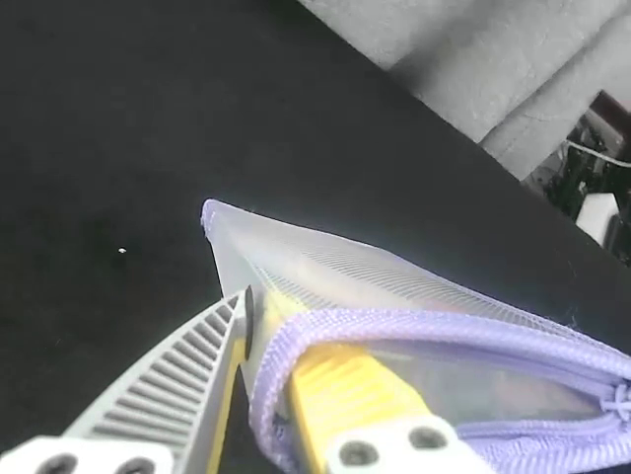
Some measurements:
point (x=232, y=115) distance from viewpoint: 33 centimetres
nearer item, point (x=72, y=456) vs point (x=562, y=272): Point (x=72, y=456)
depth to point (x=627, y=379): 13 centimetres
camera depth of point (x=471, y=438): 13 centimetres
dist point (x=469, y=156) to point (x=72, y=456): 38 centimetres
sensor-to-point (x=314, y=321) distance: 11 centimetres
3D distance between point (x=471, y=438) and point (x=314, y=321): 6 centimetres
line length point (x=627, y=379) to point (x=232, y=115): 28 centimetres
